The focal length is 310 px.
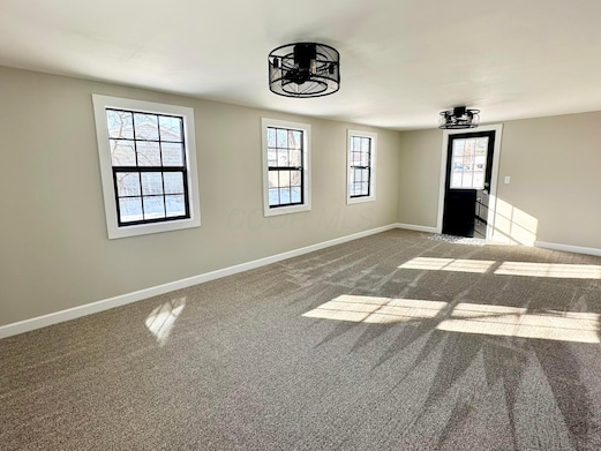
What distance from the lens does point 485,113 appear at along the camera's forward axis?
15.6 ft

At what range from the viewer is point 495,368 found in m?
2.15

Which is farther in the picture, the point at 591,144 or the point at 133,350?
the point at 591,144

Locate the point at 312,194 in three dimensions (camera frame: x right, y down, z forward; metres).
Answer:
(0.19, -0.53, 5.15)

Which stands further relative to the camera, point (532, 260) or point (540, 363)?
point (532, 260)

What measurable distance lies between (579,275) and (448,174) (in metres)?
2.89

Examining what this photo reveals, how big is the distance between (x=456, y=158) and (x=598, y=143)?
2027 mm

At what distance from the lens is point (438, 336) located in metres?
2.57

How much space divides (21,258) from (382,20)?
3.39m

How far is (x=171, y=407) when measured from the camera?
1.85 metres

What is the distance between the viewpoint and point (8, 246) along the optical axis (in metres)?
2.61

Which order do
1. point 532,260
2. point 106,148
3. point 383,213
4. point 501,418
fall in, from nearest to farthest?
point 501,418 < point 106,148 < point 532,260 < point 383,213

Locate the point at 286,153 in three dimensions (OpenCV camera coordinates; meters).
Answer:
(-0.22, -1.12, 4.76)

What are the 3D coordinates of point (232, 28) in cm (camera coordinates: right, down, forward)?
(-42, -123, 187)

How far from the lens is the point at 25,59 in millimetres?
2308

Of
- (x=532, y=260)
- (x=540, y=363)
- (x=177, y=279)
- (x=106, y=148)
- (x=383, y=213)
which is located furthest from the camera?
(x=383, y=213)

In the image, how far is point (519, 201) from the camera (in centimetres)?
541

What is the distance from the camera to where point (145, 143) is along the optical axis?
10.9ft

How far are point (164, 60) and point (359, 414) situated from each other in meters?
2.83

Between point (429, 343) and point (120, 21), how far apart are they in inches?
121

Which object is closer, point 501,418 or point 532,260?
point 501,418

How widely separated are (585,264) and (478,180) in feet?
7.09

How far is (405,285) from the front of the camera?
3704 millimetres
